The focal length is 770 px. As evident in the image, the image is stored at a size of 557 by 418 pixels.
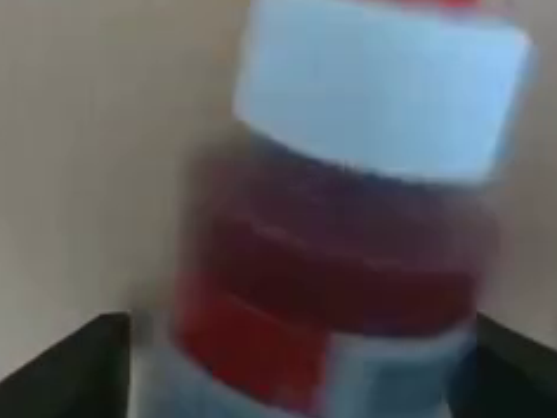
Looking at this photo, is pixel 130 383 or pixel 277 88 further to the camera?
pixel 130 383

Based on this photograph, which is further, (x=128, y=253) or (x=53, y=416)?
(x=128, y=253)

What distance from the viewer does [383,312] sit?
0.297 feet

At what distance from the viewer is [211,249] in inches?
3.71

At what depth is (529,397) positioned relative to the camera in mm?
84

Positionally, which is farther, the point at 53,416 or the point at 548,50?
the point at 548,50

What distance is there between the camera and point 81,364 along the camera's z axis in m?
0.09

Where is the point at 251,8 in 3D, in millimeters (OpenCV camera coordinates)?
(-4, -25, 95)

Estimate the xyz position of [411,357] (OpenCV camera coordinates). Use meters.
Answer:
(0.016, 0.018, 0.094)

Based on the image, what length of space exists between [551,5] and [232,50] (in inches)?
1.53

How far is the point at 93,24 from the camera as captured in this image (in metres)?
0.10

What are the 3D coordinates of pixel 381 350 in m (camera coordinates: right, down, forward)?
(0.012, 0.017, 0.092)

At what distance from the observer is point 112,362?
0.09 meters

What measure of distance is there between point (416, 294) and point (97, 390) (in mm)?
38

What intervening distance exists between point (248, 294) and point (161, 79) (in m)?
0.03

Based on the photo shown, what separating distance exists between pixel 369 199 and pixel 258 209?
13 millimetres

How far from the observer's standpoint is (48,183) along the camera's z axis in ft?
0.34

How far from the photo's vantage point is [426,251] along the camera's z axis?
0.304ft

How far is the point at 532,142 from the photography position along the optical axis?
102 mm

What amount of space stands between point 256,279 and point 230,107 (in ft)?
0.08
